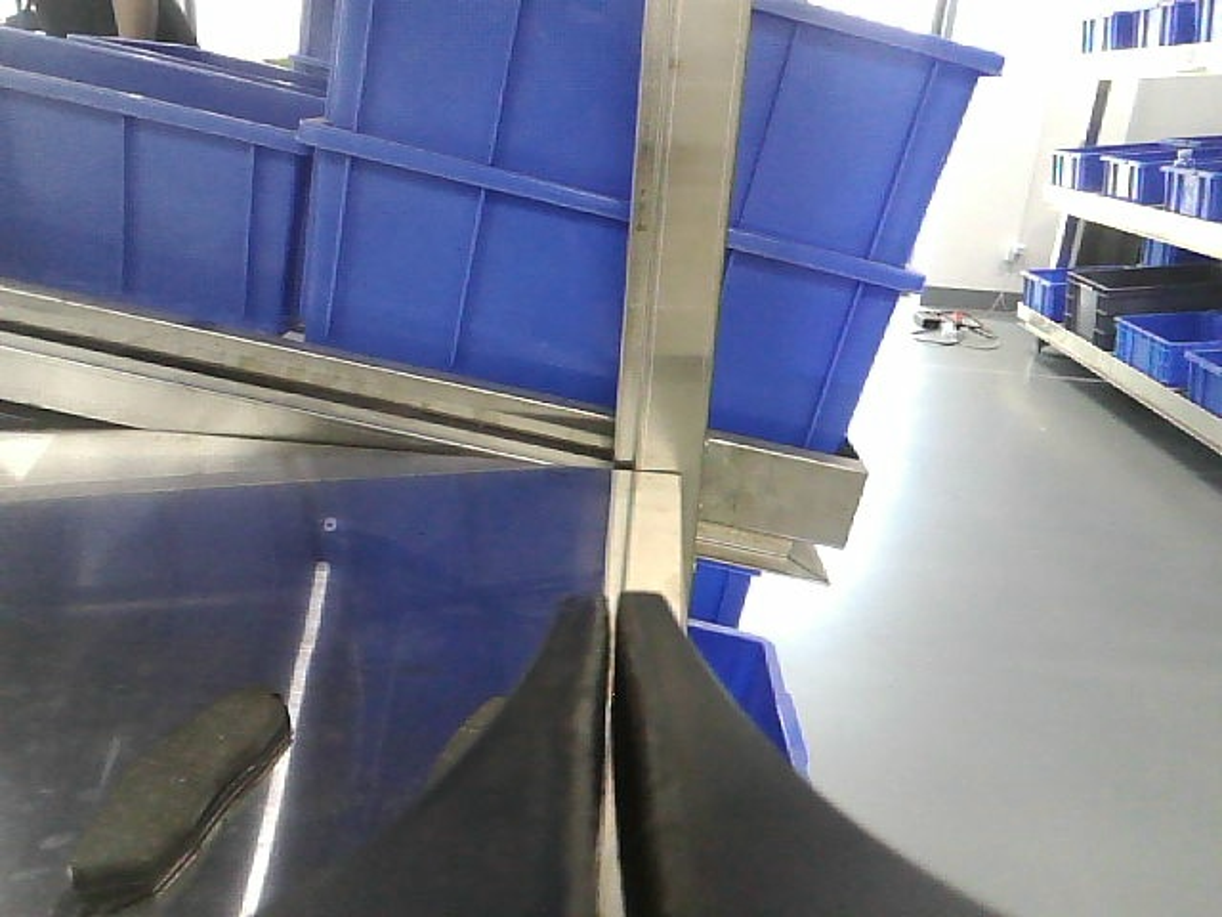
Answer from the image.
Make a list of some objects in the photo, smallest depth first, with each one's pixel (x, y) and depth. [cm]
1. dark oblong object: [161, 810], 32.0 cm
2. small blue plastic crate: [848, 123], 68.4 cm
3. large blue plastic bin: [415, 256], 72.4 cm
4. large blue plastic bin: [178, 190], 74.9 cm
5. small blue plastic crate: [747, 665], 130.2 cm

